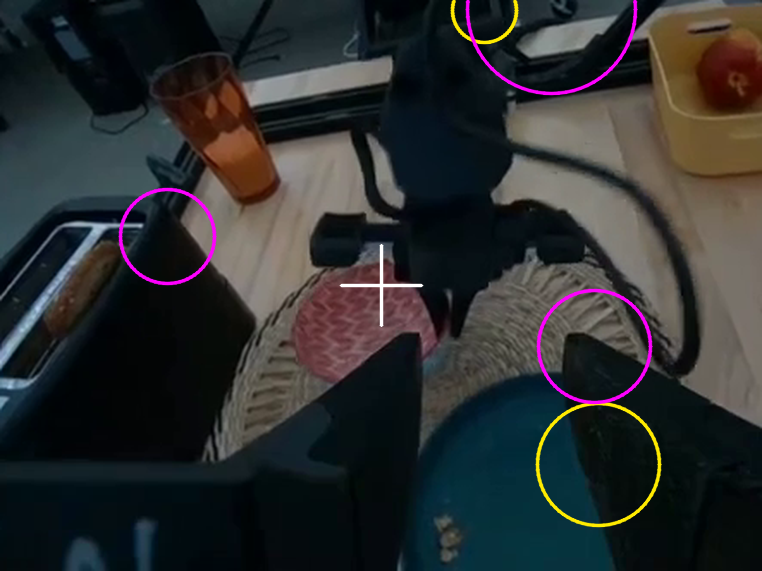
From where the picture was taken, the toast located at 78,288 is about 37.3 cm away.
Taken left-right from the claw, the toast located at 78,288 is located 26.3 cm left.
